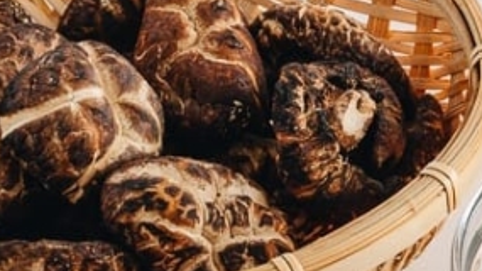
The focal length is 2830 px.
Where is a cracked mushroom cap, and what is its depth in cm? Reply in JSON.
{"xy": [191, 217], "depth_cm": 65.5}
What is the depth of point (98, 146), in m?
0.664
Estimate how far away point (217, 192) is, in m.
0.666
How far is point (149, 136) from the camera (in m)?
0.675
